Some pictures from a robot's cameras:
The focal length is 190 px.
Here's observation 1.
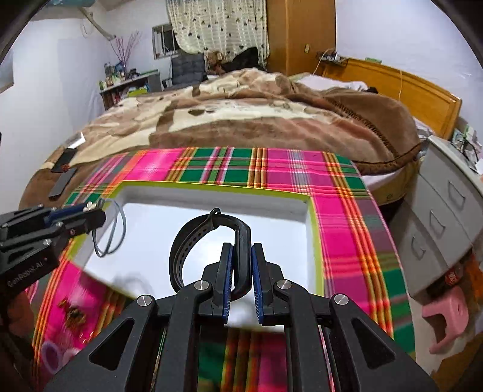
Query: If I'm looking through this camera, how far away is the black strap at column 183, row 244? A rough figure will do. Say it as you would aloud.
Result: Twelve centimetres
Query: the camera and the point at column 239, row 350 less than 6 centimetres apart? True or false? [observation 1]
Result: False
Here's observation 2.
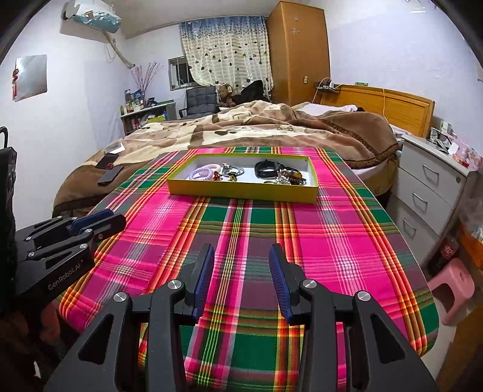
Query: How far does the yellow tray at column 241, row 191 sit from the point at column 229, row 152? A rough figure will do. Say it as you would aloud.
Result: Twenty-seven centimetres
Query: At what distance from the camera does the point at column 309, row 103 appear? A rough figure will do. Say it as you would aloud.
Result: One hundred seventy-four centimetres
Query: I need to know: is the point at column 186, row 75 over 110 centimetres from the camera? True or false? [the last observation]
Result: True
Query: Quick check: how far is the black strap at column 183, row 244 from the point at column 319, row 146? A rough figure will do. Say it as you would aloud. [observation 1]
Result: Forty-eight centimetres
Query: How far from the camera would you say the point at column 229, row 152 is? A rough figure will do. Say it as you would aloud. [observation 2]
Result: Fifty-five centimetres
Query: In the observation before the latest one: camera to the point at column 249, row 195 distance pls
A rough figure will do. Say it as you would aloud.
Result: Twenty-three centimetres
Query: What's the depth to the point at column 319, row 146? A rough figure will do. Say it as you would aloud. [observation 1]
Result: Forty-eight centimetres
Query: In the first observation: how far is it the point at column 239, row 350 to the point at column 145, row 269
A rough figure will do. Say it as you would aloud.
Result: Thirteen centimetres
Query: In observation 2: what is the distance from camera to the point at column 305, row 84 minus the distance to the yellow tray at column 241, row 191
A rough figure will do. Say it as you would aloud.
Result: One hundred forty-two centimetres
